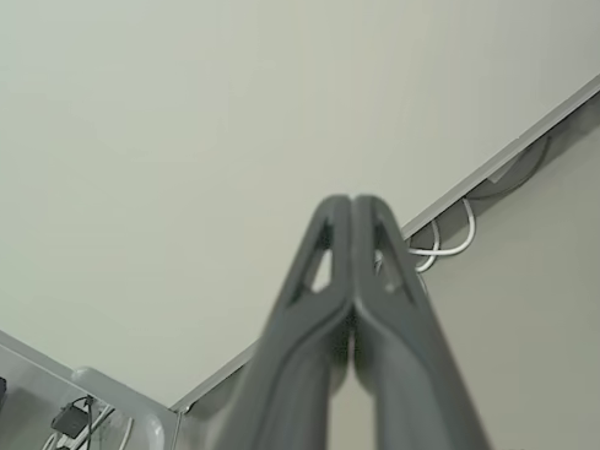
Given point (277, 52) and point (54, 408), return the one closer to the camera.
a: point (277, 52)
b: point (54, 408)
a: point (277, 52)
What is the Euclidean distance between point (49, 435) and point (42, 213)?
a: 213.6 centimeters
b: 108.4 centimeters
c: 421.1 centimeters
b: 108.4 centimeters
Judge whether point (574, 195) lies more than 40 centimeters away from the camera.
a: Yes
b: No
a: Yes
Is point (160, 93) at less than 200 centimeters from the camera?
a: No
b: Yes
b: Yes
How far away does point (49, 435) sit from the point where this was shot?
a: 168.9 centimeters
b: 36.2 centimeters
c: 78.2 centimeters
a: 168.9 centimeters
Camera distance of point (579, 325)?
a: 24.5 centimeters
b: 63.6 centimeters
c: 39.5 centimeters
b: 63.6 centimeters
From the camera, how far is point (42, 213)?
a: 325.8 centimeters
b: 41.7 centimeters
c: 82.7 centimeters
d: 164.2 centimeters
c: 82.7 centimeters
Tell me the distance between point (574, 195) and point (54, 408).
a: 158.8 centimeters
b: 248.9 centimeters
a: 158.8 centimeters
